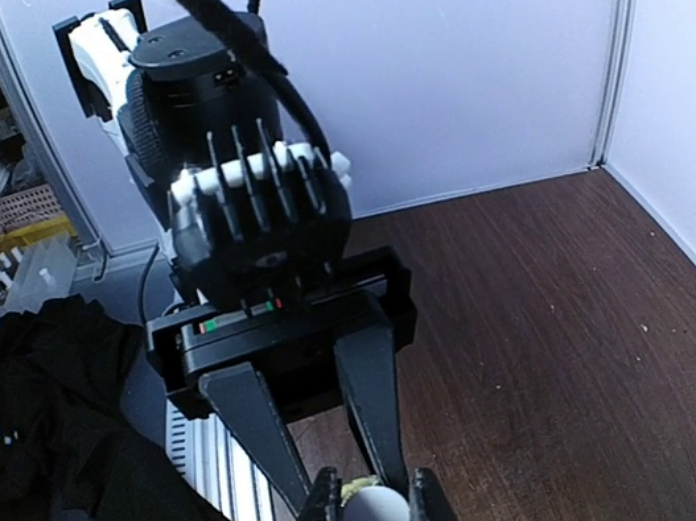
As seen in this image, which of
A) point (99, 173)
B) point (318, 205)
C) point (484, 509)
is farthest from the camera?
point (99, 173)

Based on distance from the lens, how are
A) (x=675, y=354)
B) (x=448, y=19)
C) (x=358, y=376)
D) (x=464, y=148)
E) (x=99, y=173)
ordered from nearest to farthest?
(x=358, y=376) → (x=675, y=354) → (x=448, y=19) → (x=99, y=173) → (x=464, y=148)

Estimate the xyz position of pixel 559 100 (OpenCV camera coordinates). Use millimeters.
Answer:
(395, -300, 741)

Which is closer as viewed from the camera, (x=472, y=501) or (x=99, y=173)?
(x=472, y=501)

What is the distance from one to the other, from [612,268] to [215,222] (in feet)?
2.246

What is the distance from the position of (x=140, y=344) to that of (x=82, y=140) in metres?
0.336

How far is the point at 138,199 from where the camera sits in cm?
71.0

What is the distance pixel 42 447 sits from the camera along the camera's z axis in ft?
1.499

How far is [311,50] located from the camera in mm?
607

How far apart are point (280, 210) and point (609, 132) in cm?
92.0

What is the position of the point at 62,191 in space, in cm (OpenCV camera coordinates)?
(-48.5, -11.3, 64.9)

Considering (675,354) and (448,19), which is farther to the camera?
(448,19)

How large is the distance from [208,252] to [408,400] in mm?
480

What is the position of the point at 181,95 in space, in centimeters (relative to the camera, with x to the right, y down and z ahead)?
(-6.4, -6.3, 15.6)

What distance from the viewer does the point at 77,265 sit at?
752mm

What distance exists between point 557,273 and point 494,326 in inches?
5.65

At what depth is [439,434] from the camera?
18.85 inches

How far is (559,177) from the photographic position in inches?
30.89

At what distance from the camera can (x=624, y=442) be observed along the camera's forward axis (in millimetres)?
424

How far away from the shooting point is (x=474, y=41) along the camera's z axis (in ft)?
2.100

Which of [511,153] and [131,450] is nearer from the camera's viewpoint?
[131,450]

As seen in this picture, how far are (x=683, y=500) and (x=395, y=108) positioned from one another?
27.26 inches

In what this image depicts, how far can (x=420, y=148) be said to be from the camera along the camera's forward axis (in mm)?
757
